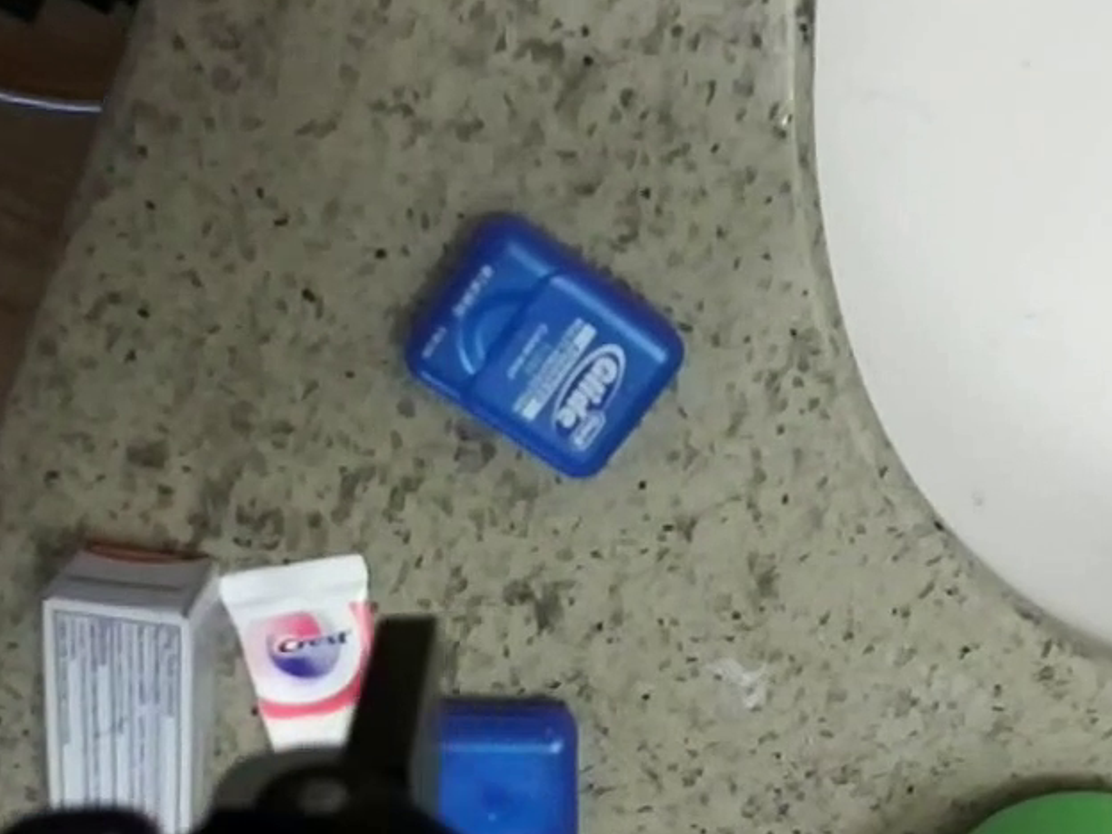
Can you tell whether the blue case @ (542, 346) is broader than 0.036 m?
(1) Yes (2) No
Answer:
1
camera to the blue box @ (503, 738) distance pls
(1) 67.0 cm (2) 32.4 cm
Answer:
2
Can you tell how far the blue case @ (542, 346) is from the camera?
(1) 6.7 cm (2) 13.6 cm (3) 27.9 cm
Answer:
3
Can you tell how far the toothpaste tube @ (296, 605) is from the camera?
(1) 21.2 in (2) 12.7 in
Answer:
2
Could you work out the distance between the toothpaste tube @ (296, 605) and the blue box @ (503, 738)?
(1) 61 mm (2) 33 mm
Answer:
1
